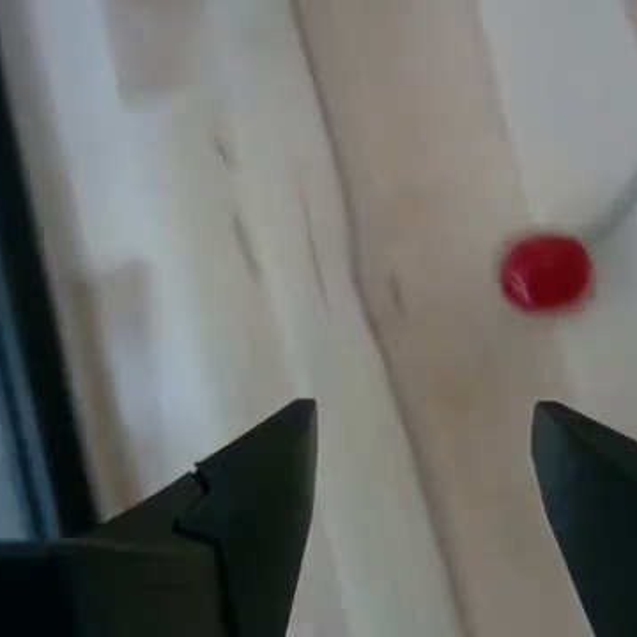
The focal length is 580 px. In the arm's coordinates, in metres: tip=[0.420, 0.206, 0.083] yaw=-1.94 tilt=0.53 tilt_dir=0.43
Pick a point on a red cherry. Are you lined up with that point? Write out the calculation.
Red cherry: at (544, 266)
Going straight down, the gripper lands at: (497, 390)
Gap right in the picture ≈ 0.015 m
Gap up in the picture ≈ 0.035 m
Picture right, in the arm's axes = (cos(yaw), sin(yaw)) = (cos(-1.94), sin(-1.94)) = (-0.361, -0.933)
Picture up, in the arm's axes = (-sin(yaw), cos(yaw)) = (0.933, -0.361)
Move = gap right × picture right + gap up × picture up = 0.015 × (-0.361, -0.933) + 0.035 × (0.933, -0.361) = (0.027, -0.027) m
Goal = tip + move = (0.420, 0.206) + (0.027, -0.027) = (0.447, 0.179) m
Length of the move = √(0.027² + (-0.027)²) = 0.038 m
Lined up (within 0.02 m)? 0.038 ≥ 0.02, so no
